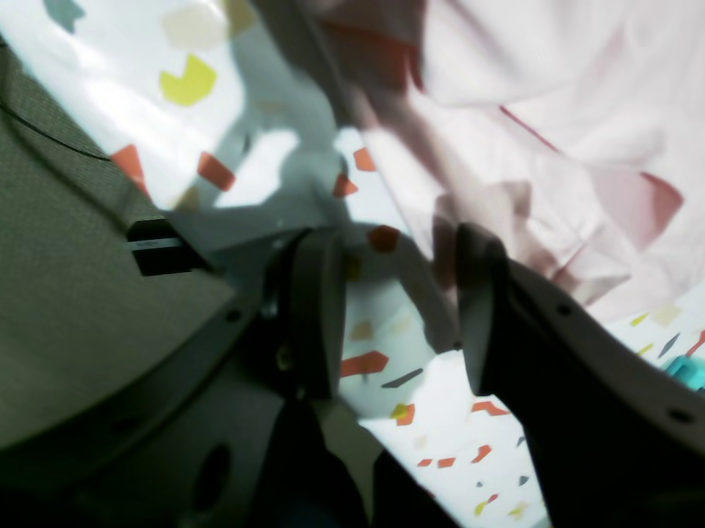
> I'd like the distance from the camera to the point at (82, 351). Use meters. Round it.
1.02m
> The point at (439, 285) is less than 0.27m from camera, true?
yes
> Looking at this photo, would you say the point at (117, 353) is nearer to the camera than the point at (440, 435)?
no
> Of the two, the point at (491, 455) and the point at (15, 375), which is closest to the camera?
the point at (491, 455)
> Report the depth value at the point at (27, 210). Use meters. Round it.
0.83m
> Judging from the image, how far is the point at (439, 285) from the point at (82, 351) in meters? Round it.
1.12m
